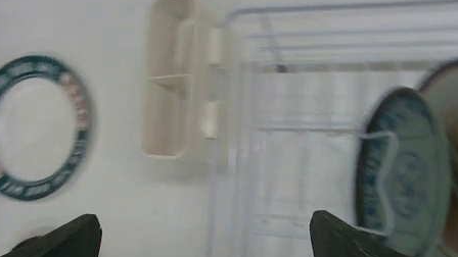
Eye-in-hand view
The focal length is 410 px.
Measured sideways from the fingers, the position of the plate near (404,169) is 6 inches to the right.
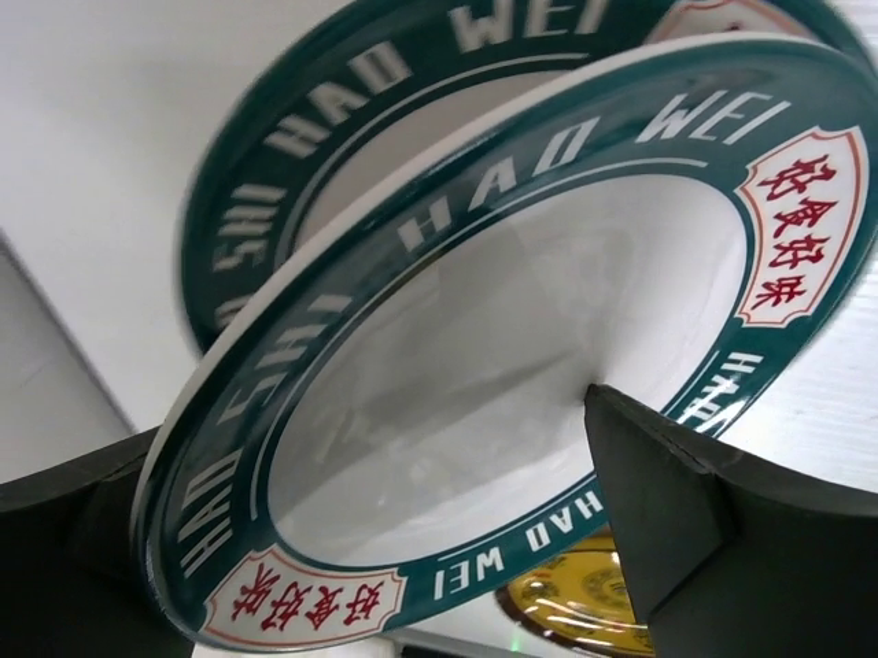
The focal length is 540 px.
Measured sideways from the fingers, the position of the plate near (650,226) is 2 inches to the right.
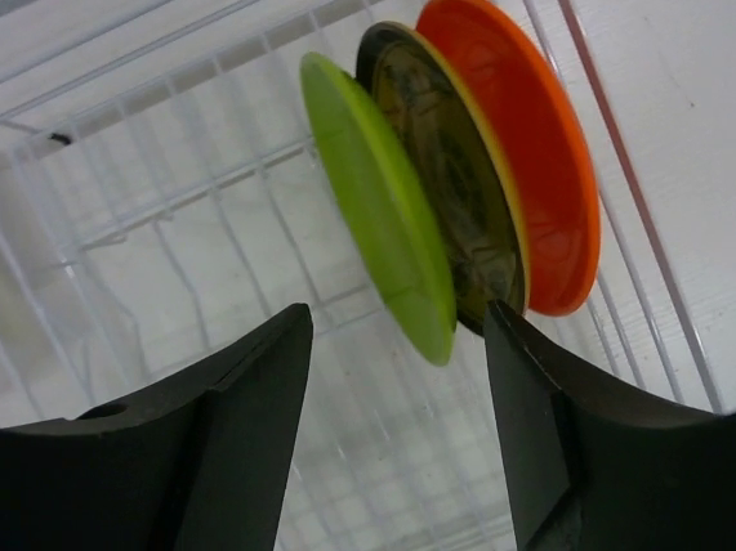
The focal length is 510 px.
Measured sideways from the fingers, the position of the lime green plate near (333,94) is 1 inch to the left.
